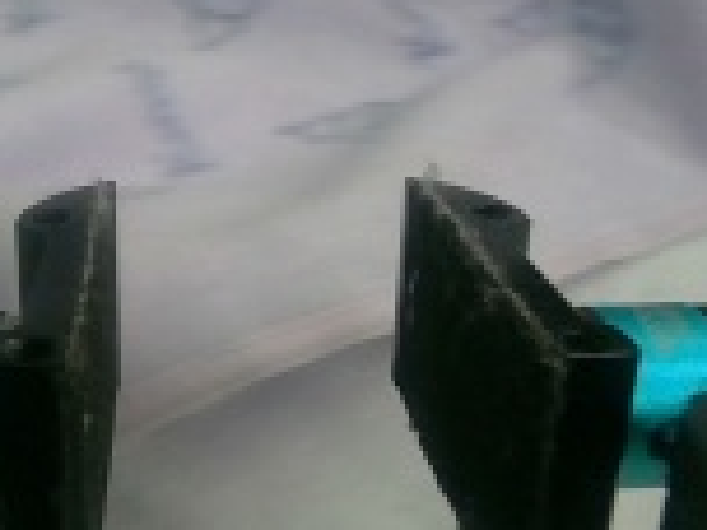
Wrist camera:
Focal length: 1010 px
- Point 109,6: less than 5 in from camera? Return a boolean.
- False
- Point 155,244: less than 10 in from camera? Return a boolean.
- True
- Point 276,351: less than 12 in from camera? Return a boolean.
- True
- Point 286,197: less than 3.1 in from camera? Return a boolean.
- False
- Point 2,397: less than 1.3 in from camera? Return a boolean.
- False
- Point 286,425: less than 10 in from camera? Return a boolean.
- True
